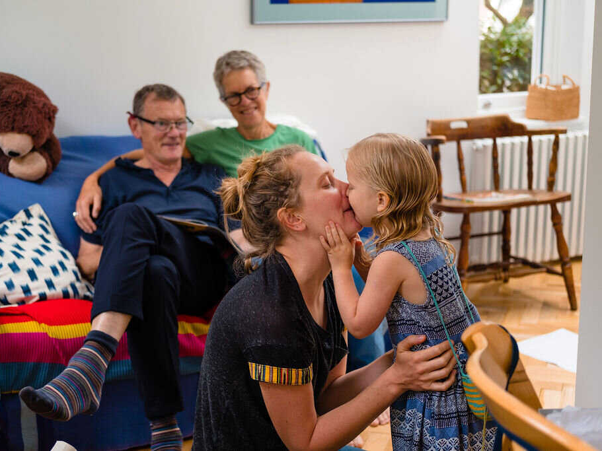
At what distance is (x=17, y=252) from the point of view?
2279mm

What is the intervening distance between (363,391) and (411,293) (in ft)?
0.70

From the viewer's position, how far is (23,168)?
8.49 feet

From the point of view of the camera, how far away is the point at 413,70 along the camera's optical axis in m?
3.56

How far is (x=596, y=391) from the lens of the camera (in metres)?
1.43

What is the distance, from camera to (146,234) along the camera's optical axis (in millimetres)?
2198

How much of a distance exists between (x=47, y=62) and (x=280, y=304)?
2.31 metres

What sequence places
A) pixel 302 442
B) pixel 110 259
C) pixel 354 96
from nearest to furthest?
pixel 302 442 → pixel 110 259 → pixel 354 96

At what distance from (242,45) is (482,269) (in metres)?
1.75

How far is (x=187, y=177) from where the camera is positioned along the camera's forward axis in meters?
2.70

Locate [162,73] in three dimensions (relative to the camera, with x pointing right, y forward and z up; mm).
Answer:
(-654, 3143, 720)

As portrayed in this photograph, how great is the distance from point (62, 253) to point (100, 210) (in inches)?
9.9

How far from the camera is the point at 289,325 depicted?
3.69 ft

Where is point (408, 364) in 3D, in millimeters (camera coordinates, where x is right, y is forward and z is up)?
(198, 1224, -257)

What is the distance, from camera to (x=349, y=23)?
340 cm

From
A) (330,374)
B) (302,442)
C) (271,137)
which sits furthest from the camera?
(271,137)

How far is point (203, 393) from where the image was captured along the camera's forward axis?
1225mm

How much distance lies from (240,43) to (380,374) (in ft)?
7.46

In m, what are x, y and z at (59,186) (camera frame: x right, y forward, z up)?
(-0.96, 2.65, 0.16)

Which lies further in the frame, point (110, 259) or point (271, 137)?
point (271, 137)

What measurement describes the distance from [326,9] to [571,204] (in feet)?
5.98

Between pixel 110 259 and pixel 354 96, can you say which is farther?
pixel 354 96

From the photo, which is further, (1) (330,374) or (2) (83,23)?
(2) (83,23)
